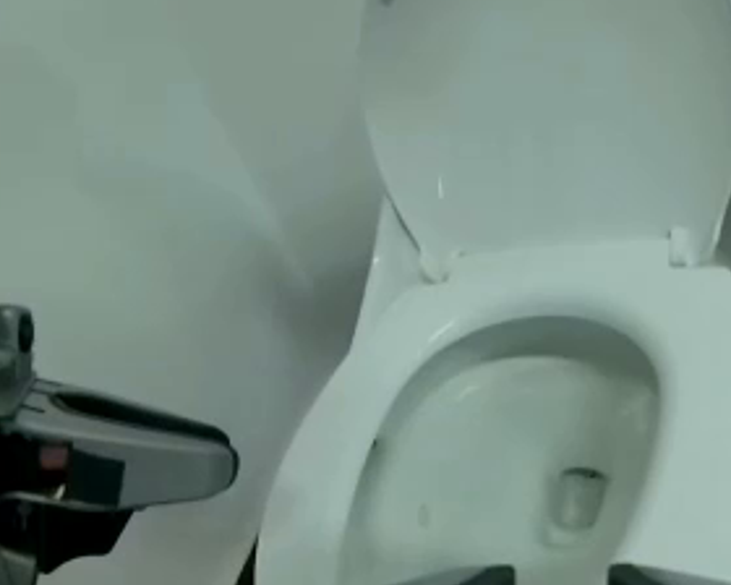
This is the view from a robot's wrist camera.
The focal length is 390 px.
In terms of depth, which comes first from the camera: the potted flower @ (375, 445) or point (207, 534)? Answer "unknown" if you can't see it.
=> unknown
Any idea how far point (306, 455) is from point (640, 220) in inches? Roughly is fine. Just the number.
=> 14
Could you figure out which of the toilet seat @ (719, 400) and point (528, 231) is farther away? Answer "unknown" if you can't see it.
=> point (528, 231)
Point to a white toilet. Answer "unknown" if you can't see it.
=> (319, 492)
